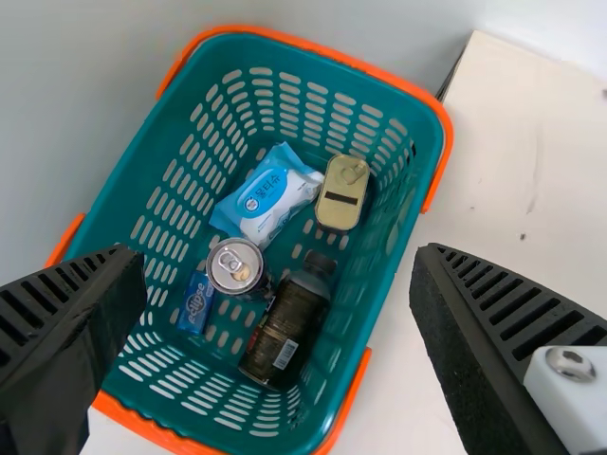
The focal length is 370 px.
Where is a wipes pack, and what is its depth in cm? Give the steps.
Pixel: (266, 194)
Opposite edges: (245, 179), (287, 220)
Span in pixels = sqrt((287 - 245)^2 + (220 - 179)^2) = 59 px
Physical span ≈ 7.6 cm
Distance = focal length * physical span / span in pixels = 370 * 7.6 / 59 = 47.7 cm
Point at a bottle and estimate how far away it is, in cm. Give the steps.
Pixel: (289, 327)
Opposite edges: (261, 384), (325, 256)
Span in pixels = sqrt((325 - 261)^2 + (384 - 256)^2) = 143 px
Physical span ≈ 16.2 cm
Distance = focal length * physical span / span in pixels = 370 * 16.2 / 143 = 41.9 cm
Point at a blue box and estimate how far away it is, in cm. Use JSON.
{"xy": [196, 301], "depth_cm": 46.5}
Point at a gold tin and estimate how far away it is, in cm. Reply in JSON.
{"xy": [341, 194], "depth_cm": 47.9}
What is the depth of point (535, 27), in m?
0.402
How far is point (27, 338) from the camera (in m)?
0.073
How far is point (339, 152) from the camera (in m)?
0.510
